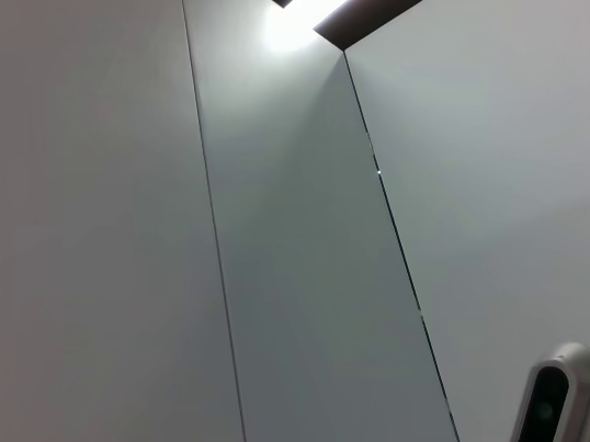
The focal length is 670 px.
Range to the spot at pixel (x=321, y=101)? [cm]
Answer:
Somewhere near 106.2cm.
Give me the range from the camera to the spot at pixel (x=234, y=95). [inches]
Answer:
Close to 32.8in.
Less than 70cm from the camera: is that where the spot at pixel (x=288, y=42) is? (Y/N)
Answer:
N
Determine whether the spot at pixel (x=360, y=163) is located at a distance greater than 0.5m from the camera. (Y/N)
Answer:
Y
